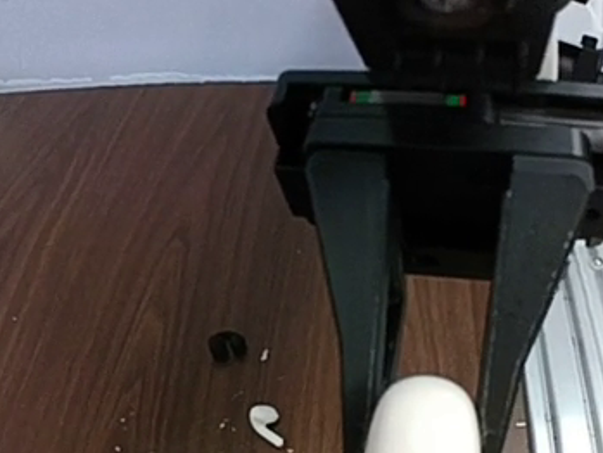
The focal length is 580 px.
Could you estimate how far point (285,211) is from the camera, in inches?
20in.
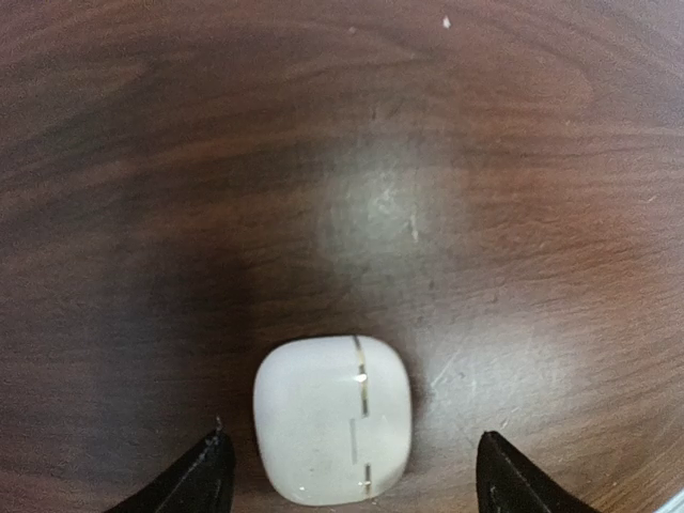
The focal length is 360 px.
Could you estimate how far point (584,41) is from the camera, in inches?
5in.
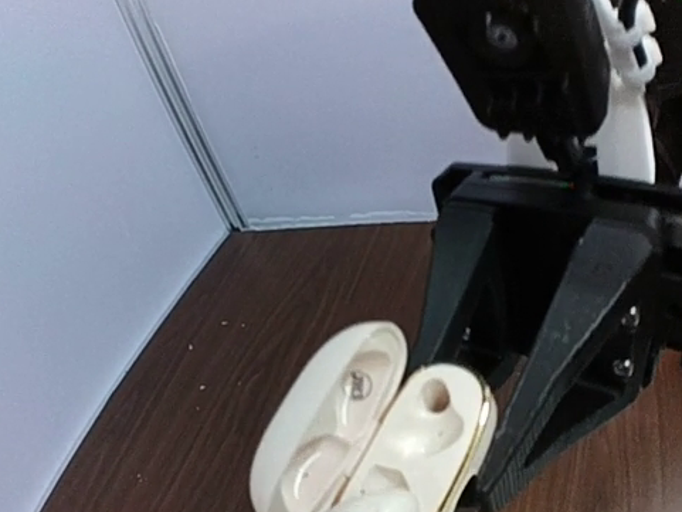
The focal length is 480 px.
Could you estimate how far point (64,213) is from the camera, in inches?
24in.
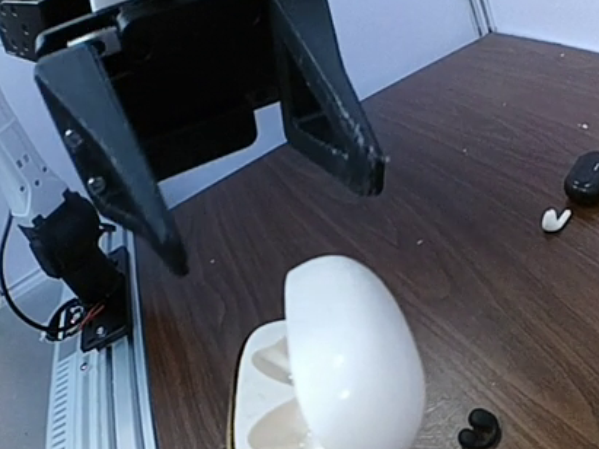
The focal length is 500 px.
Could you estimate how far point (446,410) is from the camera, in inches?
12in.
